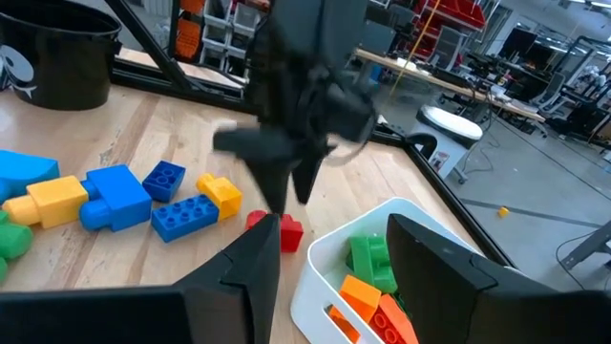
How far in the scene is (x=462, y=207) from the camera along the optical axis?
0.570 meters

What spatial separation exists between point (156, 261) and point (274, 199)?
5.07 inches

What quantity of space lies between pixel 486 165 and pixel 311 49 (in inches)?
147.30

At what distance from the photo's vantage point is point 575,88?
15.464ft

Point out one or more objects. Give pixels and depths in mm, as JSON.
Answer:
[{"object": "red brick", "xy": [291, 235], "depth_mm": 350}]

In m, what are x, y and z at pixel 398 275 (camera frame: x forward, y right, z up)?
(0.096, 0.028, -0.031)

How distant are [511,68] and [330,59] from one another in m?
5.443

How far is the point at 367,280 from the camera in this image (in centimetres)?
31.3

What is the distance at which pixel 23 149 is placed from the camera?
13.83 inches

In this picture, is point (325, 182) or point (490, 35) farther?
point (490, 35)

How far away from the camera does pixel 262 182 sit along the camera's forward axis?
1.001 feet

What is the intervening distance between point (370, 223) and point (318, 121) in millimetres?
143

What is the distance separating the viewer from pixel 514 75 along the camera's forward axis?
15.051 ft

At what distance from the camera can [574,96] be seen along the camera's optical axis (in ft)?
15.462

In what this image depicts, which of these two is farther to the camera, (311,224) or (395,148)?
(395,148)

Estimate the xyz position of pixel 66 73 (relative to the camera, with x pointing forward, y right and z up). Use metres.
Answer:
(0.394, -0.310, 0.129)

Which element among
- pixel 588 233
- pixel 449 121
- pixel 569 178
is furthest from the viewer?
pixel 569 178

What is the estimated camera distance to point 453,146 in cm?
206.8
